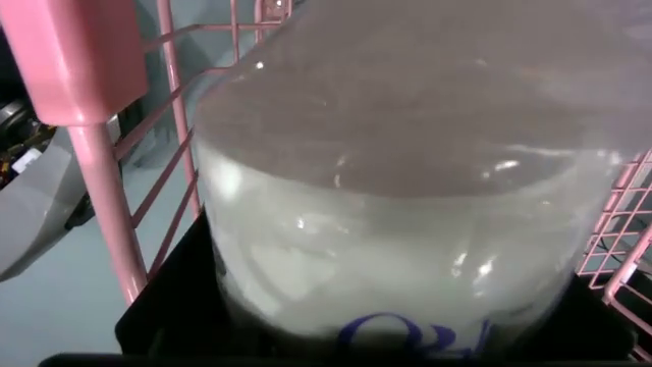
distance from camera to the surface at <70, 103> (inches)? 2.7 inches
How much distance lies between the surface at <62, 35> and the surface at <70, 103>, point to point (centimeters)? 1.3 centimeters
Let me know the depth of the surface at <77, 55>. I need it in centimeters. 6.8 centimeters
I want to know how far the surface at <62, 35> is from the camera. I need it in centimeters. 6.5 centimeters
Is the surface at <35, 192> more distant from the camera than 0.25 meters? yes
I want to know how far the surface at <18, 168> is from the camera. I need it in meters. 0.596 meters
